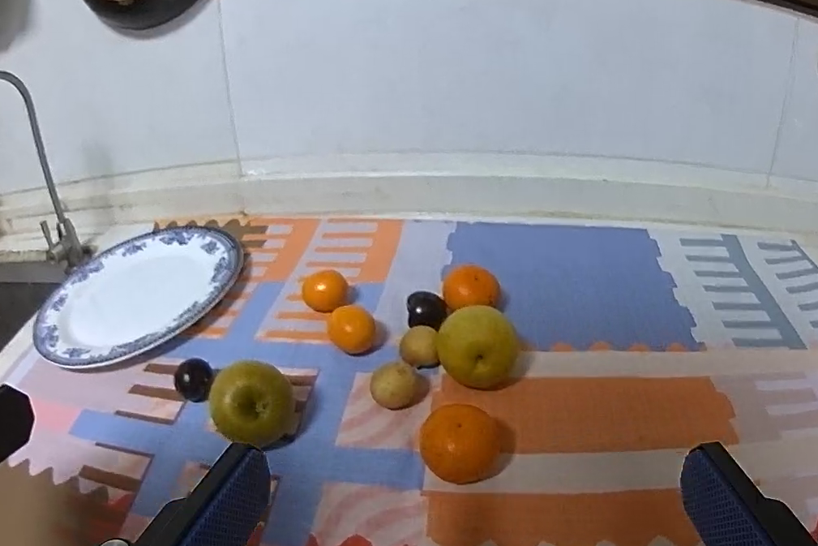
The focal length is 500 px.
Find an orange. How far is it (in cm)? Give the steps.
Pixel: (457, 439)
Endpoints: (420, 443), (499, 443)
Apparent size = 499 - 420 = 79 px
Physical size: about 3.9 cm
Depth = focal length * physical size / apparent size = 500 * 3.9 / 79 = 24.7 cm
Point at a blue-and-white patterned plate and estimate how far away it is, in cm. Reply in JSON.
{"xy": [151, 285], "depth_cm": 39.0}
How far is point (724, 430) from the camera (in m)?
0.267
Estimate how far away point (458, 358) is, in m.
0.283
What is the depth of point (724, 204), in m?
0.484
